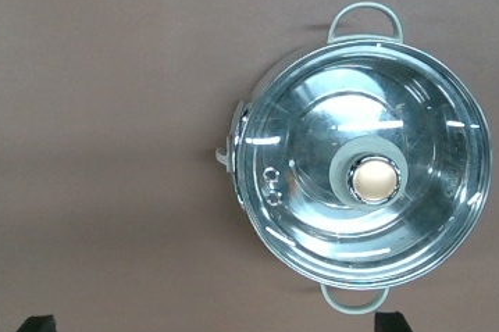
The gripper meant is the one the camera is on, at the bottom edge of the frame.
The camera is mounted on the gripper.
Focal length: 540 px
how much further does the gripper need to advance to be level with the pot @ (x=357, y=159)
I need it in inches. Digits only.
12.0
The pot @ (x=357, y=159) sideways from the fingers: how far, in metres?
right 0.105
